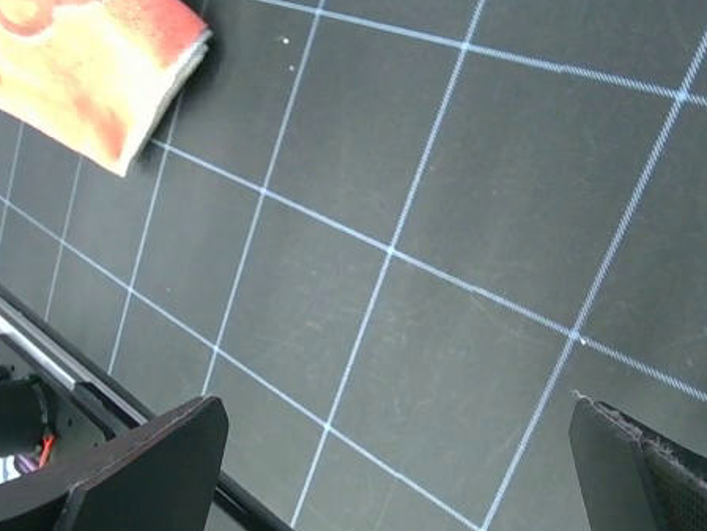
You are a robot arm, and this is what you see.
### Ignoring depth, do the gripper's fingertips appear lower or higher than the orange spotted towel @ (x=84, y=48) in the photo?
lower

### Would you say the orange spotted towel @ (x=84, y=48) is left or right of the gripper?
left

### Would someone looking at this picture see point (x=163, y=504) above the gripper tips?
no

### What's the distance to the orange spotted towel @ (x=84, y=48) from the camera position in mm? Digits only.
375

